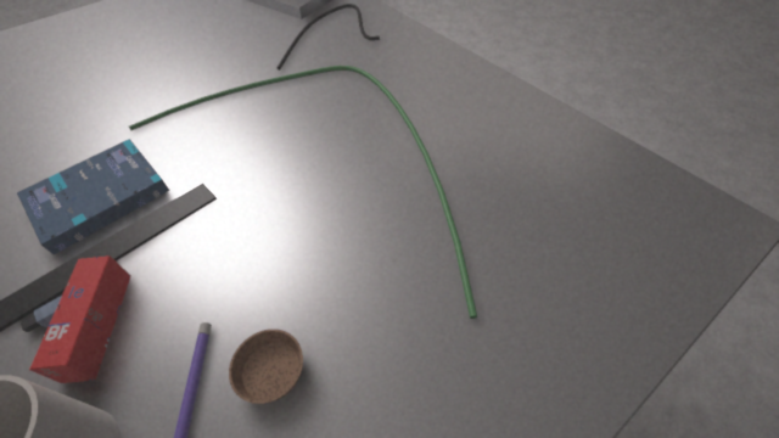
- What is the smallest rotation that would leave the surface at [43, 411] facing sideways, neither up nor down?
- 2°
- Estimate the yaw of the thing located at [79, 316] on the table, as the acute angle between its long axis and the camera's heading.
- 3°
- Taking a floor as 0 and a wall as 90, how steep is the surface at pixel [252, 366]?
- 1°
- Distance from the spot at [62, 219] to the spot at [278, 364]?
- 0.27 m
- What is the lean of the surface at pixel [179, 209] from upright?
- 89°
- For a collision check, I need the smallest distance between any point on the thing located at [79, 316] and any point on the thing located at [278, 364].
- 0.11 m
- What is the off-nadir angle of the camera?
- 38°
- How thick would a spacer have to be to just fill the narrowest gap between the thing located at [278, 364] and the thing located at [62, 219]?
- 0.22 m
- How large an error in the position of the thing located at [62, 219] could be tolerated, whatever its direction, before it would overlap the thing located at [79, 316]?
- 0.06 m
